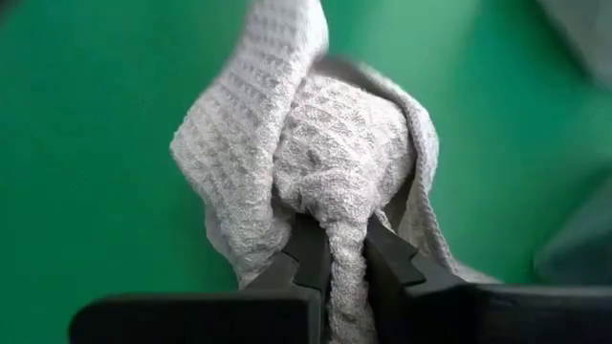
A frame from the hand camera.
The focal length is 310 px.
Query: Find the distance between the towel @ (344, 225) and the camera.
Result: 85 mm
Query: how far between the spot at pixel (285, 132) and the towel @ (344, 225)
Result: 39 mm
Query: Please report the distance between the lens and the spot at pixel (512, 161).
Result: 220 mm
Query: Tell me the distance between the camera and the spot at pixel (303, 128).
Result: 102 mm
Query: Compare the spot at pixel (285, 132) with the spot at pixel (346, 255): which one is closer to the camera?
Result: the spot at pixel (346, 255)
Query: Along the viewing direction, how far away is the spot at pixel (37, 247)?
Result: 171 mm
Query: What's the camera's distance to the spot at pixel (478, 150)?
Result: 223 mm
